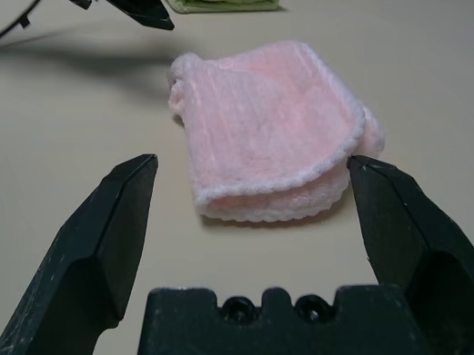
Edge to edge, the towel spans 133mm.
